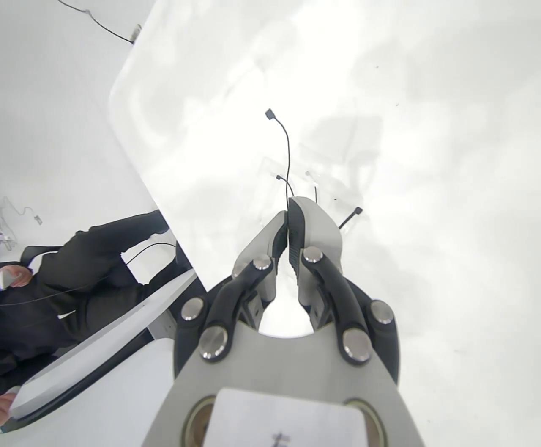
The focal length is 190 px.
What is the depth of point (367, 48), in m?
0.15
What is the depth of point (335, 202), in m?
0.19
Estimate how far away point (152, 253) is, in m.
1.45
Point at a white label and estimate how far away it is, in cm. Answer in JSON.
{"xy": [245, 418], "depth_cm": 4.2}
